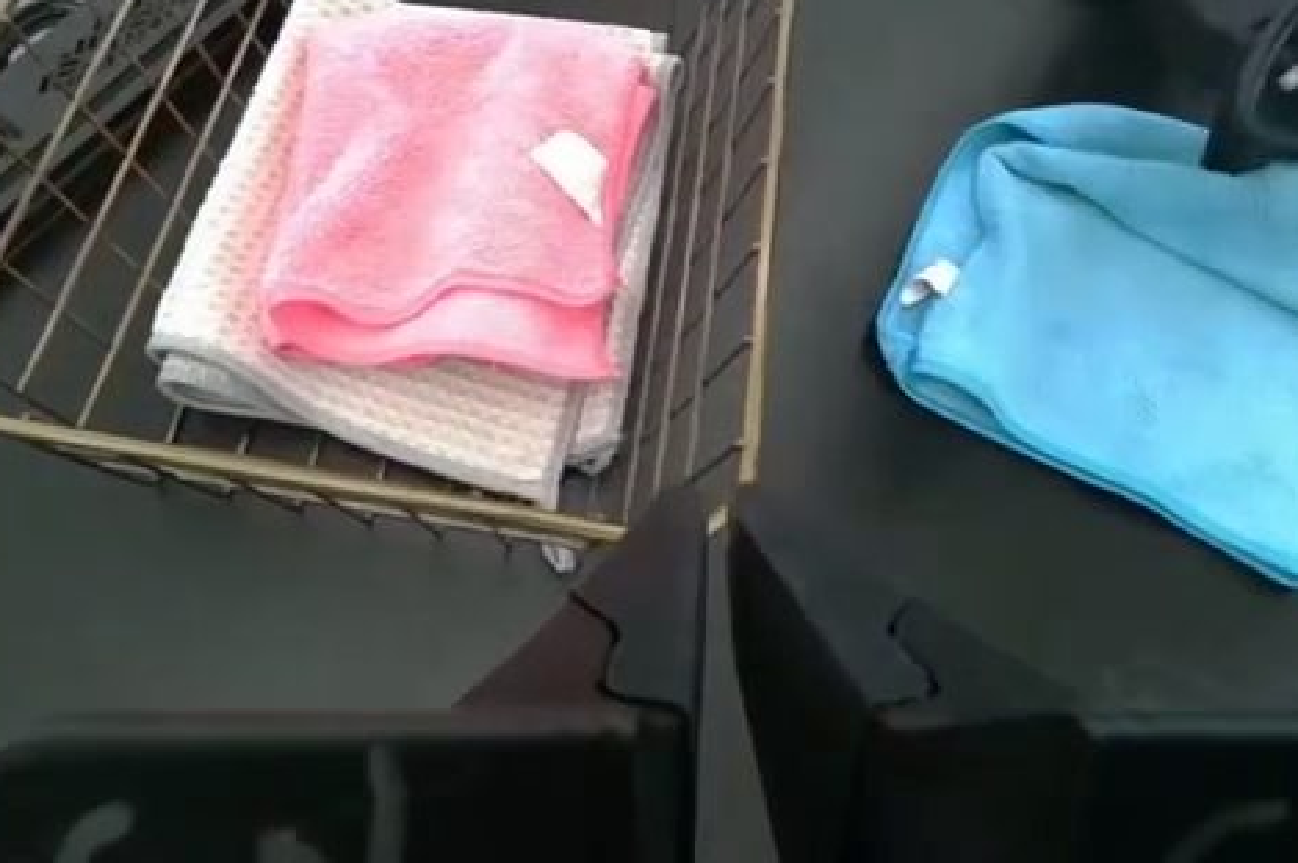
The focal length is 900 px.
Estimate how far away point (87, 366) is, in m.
0.336
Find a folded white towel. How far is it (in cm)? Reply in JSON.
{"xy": [258, 360], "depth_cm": 30.6}
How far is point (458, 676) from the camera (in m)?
0.302
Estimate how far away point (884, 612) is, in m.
0.071
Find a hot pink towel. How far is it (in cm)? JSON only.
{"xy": [449, 183], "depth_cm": 32.7}
